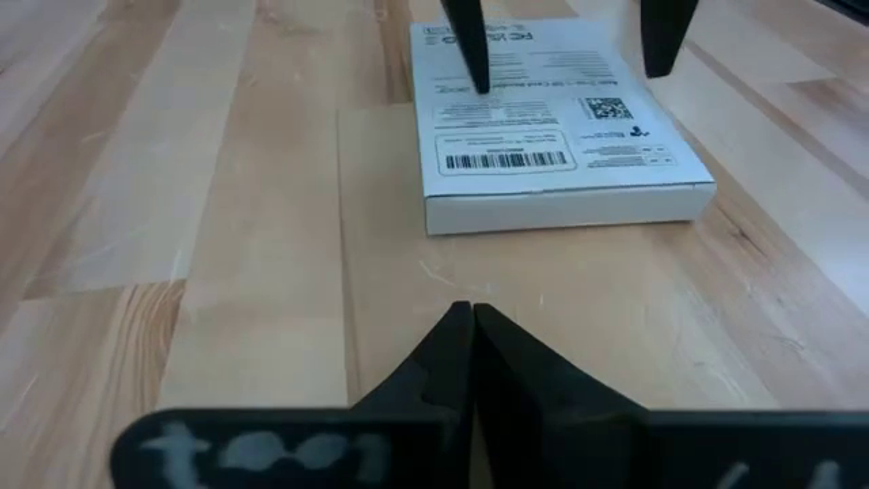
> Where's the flat white box at (551, 129) relative to you, gripper frame, all three ways? Roughly is fine. Don't use digits.
right by one inch, up by two inches, forward by two inches
